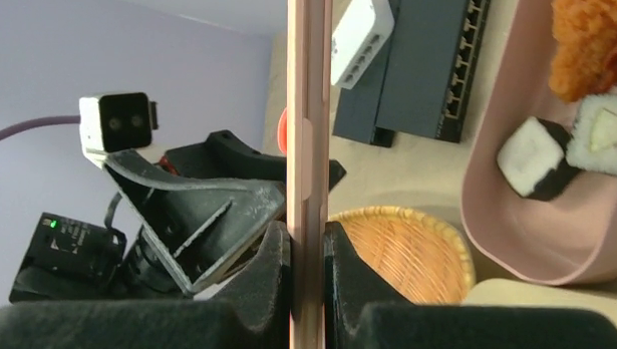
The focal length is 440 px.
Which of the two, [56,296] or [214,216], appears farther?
[56,296]

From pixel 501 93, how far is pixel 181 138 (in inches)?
28.40

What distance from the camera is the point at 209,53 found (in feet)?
3.029

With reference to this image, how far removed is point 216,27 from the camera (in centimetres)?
93.3

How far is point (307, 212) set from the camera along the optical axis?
122 mm

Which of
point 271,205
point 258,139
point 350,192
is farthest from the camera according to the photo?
point 258,139

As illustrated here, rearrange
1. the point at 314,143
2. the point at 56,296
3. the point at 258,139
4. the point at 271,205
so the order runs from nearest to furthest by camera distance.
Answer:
1. the point at 314,143
2. the point at 271,205
3. the point at 56,296
4. the point at 258,139

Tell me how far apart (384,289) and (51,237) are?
302mm

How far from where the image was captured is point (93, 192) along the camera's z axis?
2.675ft

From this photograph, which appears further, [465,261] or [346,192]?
[346,192]

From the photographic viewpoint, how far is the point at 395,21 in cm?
42.8

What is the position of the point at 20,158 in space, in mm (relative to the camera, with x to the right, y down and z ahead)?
(-514, -28, 778)

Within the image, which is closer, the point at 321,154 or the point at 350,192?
the point at 321,154

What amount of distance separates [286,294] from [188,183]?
183mm

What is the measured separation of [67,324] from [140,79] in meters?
0.913

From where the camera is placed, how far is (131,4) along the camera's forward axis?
0.874 meters

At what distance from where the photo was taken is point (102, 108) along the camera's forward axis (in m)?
0.295

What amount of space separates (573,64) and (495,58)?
9.7 cm

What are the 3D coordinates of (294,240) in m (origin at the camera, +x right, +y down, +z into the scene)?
(-0.004, 0.018, 0.120)

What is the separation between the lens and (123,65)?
858 mm

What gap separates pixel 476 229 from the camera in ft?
0.908

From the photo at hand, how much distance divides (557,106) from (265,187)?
0.191 metres

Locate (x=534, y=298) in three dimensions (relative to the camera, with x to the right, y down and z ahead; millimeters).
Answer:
(116, 64, 222)
